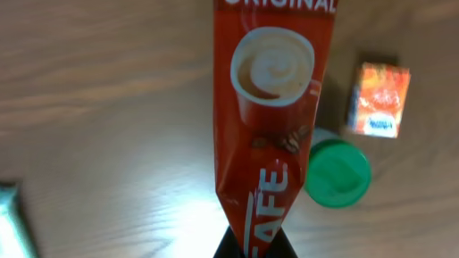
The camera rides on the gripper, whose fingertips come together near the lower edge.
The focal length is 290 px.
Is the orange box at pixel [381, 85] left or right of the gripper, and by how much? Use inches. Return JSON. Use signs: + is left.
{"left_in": -5.6}
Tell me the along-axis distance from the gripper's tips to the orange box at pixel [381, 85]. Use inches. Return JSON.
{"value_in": 9.5}
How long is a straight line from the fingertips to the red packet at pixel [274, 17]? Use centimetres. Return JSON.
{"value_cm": 7.1}
